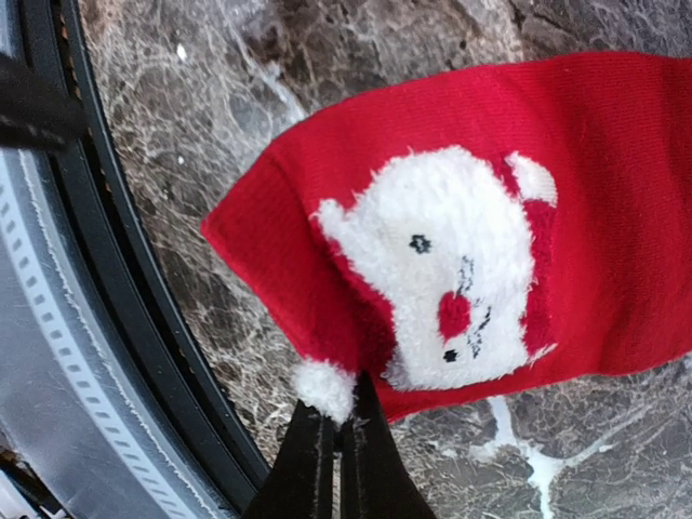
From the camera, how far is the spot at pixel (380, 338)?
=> 7.2 cm.
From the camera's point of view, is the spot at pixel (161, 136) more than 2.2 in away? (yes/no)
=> Yes.
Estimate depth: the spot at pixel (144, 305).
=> 13.4 cm.
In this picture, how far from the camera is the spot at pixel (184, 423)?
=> 15.3 cm.
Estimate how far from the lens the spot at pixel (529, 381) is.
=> 7.8 cm.
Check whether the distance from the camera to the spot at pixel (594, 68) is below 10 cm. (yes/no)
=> Yes.
